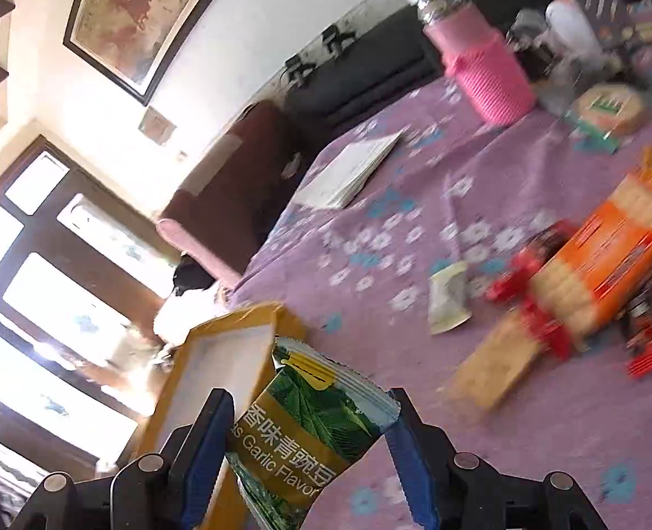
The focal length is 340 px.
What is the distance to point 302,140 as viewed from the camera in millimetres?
1664

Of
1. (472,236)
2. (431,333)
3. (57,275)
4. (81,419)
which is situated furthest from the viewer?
(57,275)

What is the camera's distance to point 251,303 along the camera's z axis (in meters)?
0.498

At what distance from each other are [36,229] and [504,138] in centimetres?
344.6

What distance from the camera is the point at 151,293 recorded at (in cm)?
299.8

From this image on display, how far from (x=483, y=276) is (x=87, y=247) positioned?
3.332m

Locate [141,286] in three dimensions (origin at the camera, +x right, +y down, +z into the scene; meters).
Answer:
(-1.749, 0.167, 2.940)

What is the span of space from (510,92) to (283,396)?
372mm

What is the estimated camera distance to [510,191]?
0.268 metres

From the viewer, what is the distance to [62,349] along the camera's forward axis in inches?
86.91

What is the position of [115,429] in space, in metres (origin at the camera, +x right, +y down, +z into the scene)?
(-1.818, 1.370, 2.298)

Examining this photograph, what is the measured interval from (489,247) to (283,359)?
8.30 inches

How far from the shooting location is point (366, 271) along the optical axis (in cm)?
35.4

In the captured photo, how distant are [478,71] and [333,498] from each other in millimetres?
413

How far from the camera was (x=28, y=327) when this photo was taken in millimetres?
2046

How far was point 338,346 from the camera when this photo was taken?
311 millimetres

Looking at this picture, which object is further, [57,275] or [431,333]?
[57,275]

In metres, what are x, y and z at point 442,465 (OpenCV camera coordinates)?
(0.030, 0.048, 0.071)

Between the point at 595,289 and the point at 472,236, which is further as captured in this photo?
the point at 472,236

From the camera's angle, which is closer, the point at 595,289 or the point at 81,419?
the point at 595,289

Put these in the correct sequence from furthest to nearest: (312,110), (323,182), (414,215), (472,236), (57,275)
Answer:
(57,275), (312,110), (323,182), (414,215), (472,236)

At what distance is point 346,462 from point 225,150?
1638 mm

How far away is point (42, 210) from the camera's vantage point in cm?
237.5
